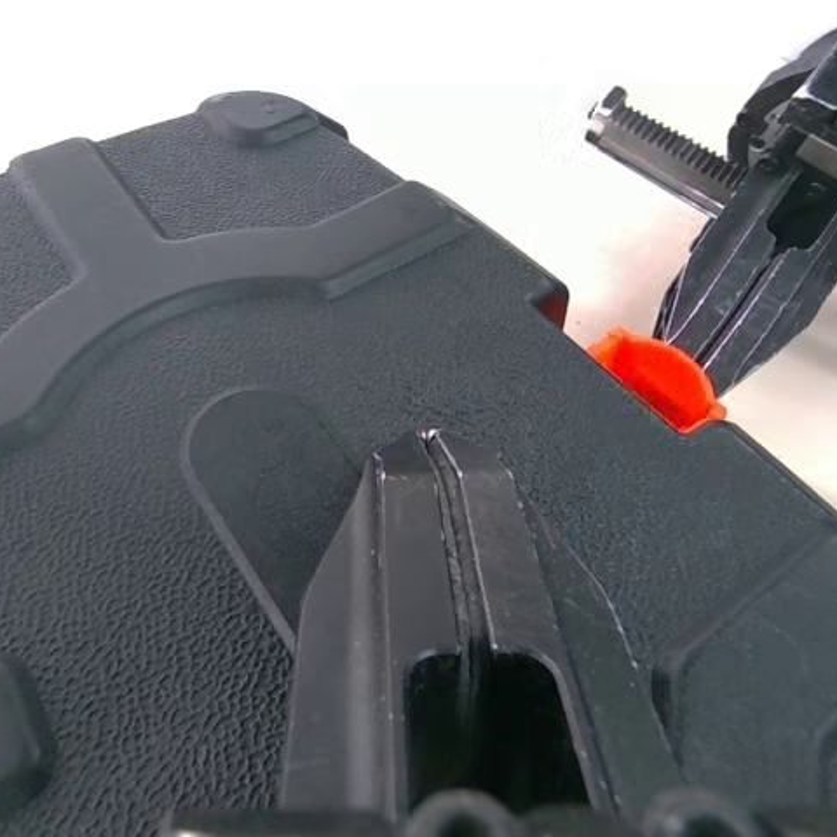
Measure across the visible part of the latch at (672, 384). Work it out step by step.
True span ≈ 2.7 cm
Edges: (611, 331), (715, 421)
Apparent span = √((715 - 611)² + (421 - 331)²) = 138 px
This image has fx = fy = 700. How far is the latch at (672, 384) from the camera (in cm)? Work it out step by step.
Distance = focal length × true span / apparent span = 700 × 2.7 / 138 = 13.7 cm
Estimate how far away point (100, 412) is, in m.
0.113
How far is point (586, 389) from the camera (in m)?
0.122
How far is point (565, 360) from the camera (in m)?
0.126
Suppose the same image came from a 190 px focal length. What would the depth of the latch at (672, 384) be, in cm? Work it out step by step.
Distance = focal length × true span / apparent span = 190 × 2.7 / 138 = 3.7 cm
